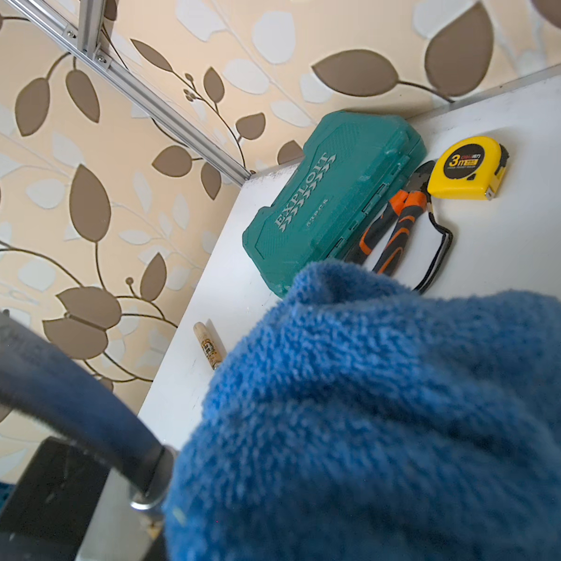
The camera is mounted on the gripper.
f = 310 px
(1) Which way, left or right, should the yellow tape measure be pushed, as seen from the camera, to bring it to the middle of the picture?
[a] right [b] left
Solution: b
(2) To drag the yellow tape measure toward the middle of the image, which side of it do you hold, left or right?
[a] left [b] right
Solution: a
